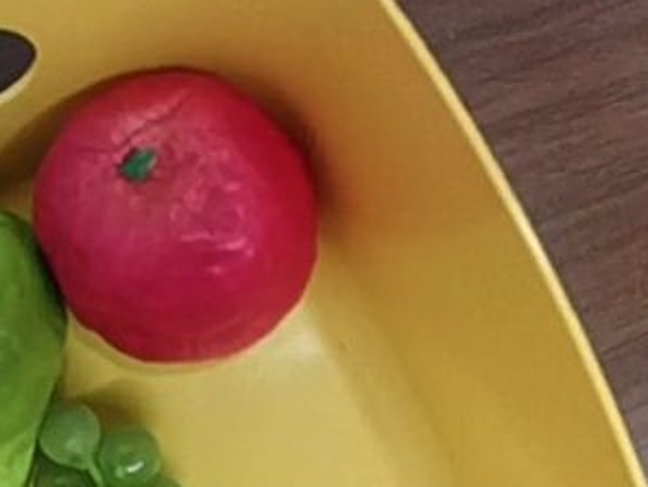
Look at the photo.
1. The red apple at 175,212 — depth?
Roughly 0.159 meters from the viewpoint.
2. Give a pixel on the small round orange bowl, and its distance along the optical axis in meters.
I don't see the small round orange bowl anywhere in the frame.
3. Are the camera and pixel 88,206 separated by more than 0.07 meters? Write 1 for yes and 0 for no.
1
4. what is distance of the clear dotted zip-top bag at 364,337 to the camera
I can't find the clear dotted zip-top bag in this picture.
